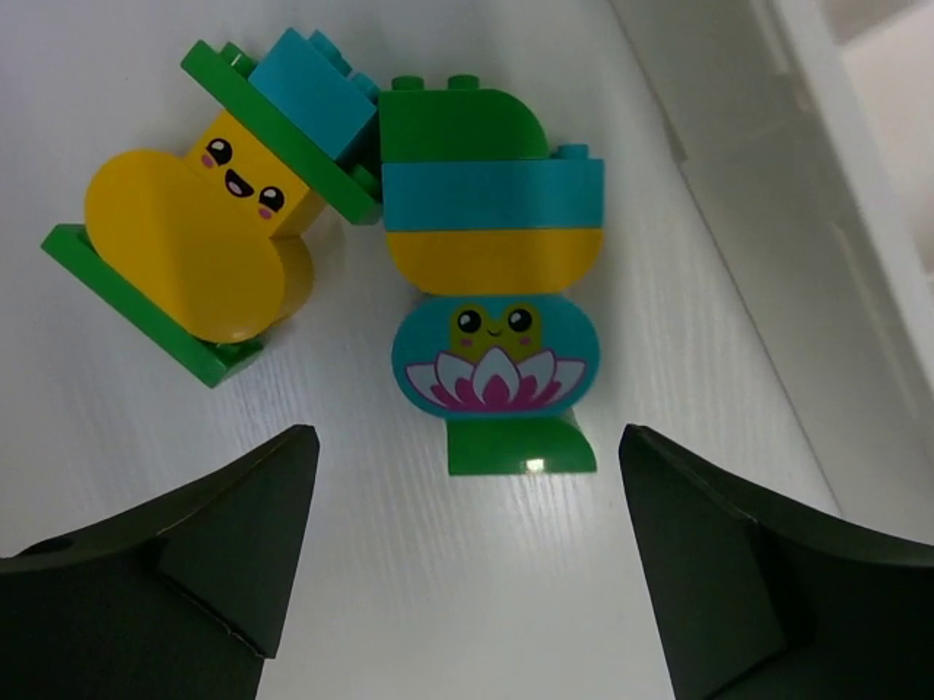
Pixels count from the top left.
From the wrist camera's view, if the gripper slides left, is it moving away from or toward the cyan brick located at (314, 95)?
Toward

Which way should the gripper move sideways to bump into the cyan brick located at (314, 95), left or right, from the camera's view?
Left

